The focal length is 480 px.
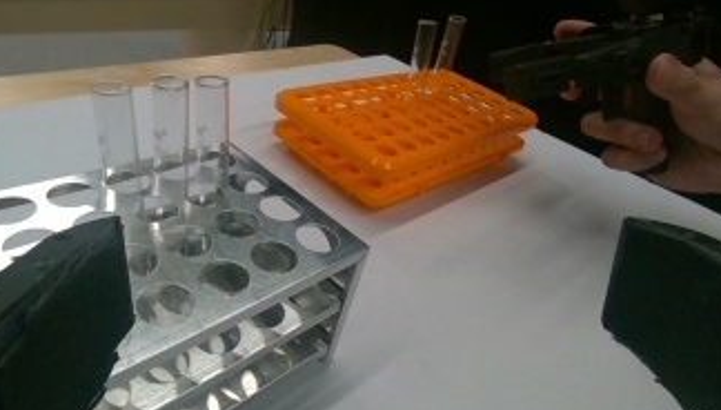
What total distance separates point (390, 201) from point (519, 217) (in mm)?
125

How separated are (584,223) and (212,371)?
1.191ft

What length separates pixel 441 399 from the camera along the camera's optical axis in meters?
0.24

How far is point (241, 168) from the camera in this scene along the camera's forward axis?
0.760 feet

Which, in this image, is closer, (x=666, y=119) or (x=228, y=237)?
(x=228, y=237)

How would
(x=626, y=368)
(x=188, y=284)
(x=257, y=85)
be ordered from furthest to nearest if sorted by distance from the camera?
(x=257, y=85) > (x=626, y=368) > (x=188, y=284)

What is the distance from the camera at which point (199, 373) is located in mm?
165

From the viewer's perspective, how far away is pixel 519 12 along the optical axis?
3.846 feet

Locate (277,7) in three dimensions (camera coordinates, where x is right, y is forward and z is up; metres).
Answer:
(-0.319, 1.831, 0.744)

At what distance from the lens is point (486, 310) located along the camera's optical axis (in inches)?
12.05

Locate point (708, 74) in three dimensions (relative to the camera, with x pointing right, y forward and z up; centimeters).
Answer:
(22.4, 33.7, 8.4)

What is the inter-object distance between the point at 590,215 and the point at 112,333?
1.471 feet

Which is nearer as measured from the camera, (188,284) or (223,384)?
(188,284)

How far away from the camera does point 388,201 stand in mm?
354

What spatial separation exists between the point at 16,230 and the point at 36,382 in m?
0.13

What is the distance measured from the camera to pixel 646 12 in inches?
13.47

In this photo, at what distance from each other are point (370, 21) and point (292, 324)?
1416 mm

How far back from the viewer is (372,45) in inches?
59.07

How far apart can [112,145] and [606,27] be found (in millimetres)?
360

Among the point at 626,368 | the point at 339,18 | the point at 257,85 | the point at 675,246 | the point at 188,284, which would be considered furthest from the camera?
the point at 339,18

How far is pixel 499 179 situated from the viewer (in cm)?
46.8

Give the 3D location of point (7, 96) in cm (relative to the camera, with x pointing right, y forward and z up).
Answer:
(-31.4, 40.4, 9.7)

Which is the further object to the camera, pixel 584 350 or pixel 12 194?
pixel 584 350
